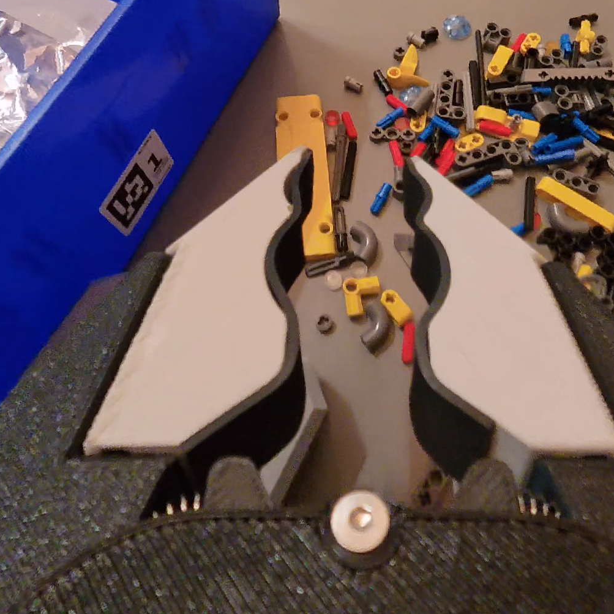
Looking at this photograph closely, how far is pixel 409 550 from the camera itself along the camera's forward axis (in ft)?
0.18

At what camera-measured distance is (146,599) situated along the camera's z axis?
55 mm

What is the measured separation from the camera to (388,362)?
0.701 ft

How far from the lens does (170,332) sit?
0.09 meters

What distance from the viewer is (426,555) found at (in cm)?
5.4

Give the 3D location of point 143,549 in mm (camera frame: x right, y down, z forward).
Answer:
(-16, 23, 58)

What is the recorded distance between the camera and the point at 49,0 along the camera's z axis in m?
0.25

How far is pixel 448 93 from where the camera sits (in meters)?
0.23

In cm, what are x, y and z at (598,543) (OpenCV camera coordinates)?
(3.0, 2.3, 5.3)

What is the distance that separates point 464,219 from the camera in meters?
0.10

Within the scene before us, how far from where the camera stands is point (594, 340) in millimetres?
75
